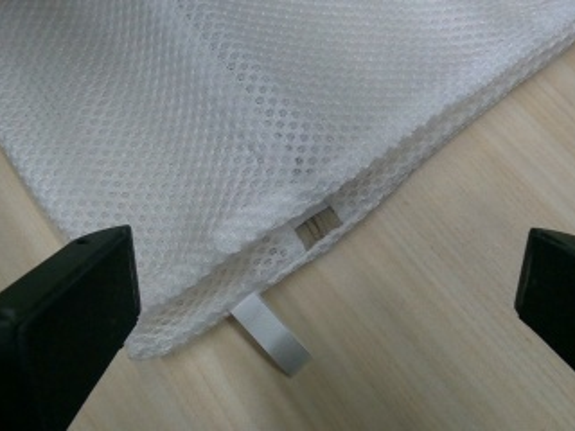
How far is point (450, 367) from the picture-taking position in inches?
5.23

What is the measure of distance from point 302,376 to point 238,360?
0.076ft

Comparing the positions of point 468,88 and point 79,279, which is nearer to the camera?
point 79,279

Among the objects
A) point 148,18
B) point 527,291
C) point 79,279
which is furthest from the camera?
point 148,18

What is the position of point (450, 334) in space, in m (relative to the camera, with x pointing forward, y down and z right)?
(0.135, 0.042, 0.057)

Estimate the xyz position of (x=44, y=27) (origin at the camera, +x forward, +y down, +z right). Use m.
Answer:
(0.167, -0.081, -0.104)

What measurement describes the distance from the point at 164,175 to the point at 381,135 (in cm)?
8.2

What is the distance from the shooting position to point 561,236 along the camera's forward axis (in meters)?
0.08

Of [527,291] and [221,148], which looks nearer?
[527,291]

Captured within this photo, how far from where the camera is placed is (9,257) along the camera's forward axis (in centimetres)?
15.0

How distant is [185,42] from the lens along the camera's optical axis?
153 mm

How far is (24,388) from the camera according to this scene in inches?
2.07

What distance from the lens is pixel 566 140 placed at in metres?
0.15

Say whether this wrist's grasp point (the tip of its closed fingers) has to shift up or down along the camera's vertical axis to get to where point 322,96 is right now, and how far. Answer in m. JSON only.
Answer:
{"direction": "up", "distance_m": 0.054}

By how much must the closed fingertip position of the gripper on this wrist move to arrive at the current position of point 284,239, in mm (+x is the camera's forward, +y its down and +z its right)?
(25, 0, -11)

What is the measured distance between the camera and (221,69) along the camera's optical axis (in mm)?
150

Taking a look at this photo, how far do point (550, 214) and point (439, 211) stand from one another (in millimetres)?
41

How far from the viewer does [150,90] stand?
155mm

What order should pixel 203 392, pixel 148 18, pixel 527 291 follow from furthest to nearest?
1. pixel 148 18
2. pixel 203 392
3. pixel 527 291

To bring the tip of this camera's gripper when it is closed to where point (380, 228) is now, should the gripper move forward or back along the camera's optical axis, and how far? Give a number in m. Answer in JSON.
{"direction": "forward", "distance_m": 0.032}

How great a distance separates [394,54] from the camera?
0.498ft

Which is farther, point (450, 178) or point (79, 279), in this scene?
point (450, 178)

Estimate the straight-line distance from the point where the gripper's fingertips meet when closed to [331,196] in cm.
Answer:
3.2

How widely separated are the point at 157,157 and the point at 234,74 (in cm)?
4.3

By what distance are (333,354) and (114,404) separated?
79 millimetres

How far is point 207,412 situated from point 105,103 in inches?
4.87

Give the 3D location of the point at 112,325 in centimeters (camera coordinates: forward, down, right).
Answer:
(7.3, 2.1, -3.3)
